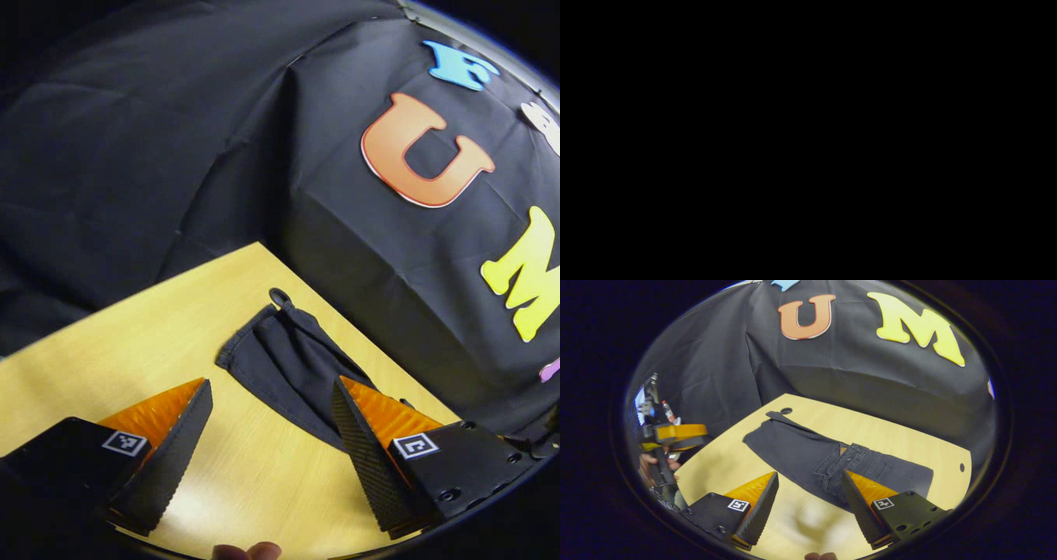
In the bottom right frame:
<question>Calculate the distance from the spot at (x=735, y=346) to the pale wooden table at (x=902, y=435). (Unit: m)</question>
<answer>I get 0.930 m.</answer>
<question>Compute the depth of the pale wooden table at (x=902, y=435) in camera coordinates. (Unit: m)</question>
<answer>Looks like 0.357 m.</answer>
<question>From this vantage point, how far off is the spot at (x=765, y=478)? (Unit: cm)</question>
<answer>Estimated at 12.3 cm.</answer>
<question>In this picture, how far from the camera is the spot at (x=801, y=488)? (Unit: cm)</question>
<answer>It's about 25.7 cm away.</answer>
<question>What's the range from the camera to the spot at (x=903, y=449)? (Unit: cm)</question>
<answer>I'd say 30.8 cm.</answer>
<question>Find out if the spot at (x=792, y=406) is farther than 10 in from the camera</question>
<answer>Yes</answer>
